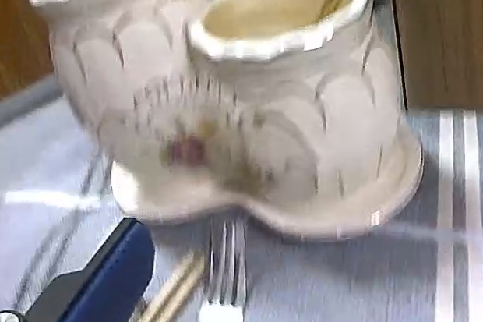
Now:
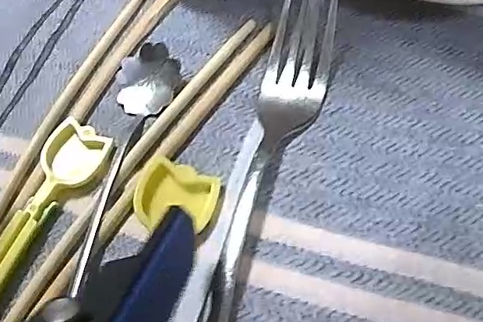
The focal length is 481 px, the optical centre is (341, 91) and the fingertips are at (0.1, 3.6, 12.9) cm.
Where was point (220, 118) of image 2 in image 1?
out of view
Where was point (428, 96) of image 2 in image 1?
[317, 308]
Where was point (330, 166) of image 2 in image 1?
out of view
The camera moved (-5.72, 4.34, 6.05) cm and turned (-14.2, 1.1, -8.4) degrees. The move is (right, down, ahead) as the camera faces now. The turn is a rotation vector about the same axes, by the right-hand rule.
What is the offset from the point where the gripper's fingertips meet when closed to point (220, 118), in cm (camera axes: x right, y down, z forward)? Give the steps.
Same point in image 1: out of view, so can't triangulate
Depth by eye ≈ 16.6 cm
Right of the camera = (x - centre x) * depth / focal length = (220 - 341) * 16.6 / 481 = -4.2 cm
Down from the camera = (y - centre y) * depth / focal length = (118 - 91) * 16.6 / 481 = 0.9 cm
Offset = (right, down, depth) - fingertips = (-4.2, 0.9, 16.6) - (0.1, 3.6, 12.9) = (-4.3, -2.7, 3.7) cm
Would the fingertips close on that exact spot? no
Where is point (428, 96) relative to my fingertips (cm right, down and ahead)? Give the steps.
Same point in image 1: (317, 308)
Lens distortion: significant, but it mostly cancels in the depth
Without the rotation = (317, 308) rotated by (14.2, -1.1, 8.4) degrees = (289, 171)
Disparity in x = 289 - 428 = -139 px
Pixels from centre = 289 - 341 = -52 px
Depth = (focal length * move right - pixels from centre * move ahead) / disparity = (481 * (-5.72) - (-52) * 6.05) / (-139) = (-2751.32 - (-314.6)) / (-139) = -2436.72 / (-139) = 17.5 cm
Right of the camera = (x - centre x) * depth / focal length = (428 - 341) * 17.5 / 481 = 3.2 cm
Down from the camera = (y - centre y) * depth / focal length = (96 - 91) * 17.5 / 481 = 0.2 cm
Offset = (right, down, depth) - fingertips = (3.2, 0.2, 17.5) - (0.1, 3.6, 12.9) = (3.1, -3.4, 4.6) cm
Would the fingertips close on that exact spot? no
